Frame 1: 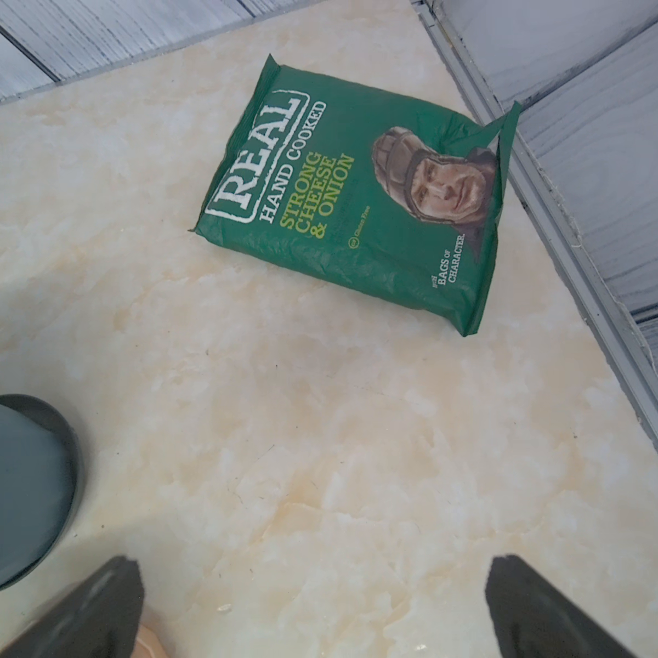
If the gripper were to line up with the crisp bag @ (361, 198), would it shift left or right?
right
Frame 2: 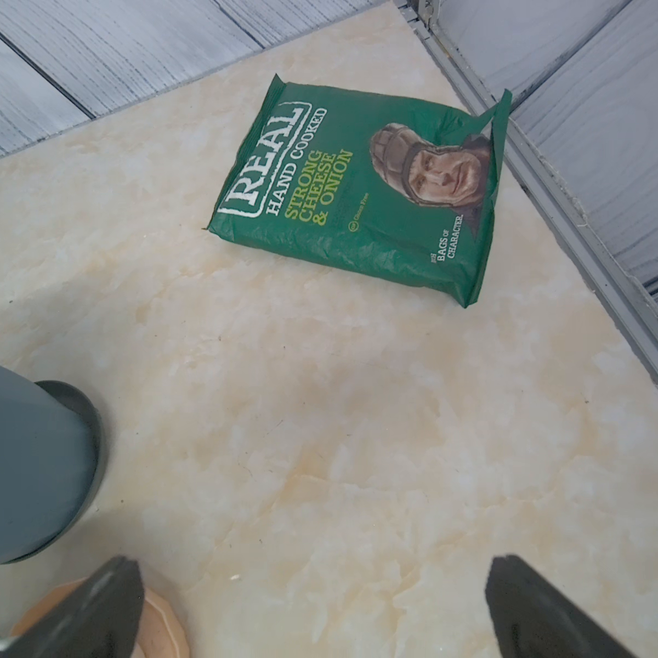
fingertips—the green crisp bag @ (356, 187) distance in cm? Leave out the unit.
28.3
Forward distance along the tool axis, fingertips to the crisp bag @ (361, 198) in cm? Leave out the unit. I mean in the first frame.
25.3
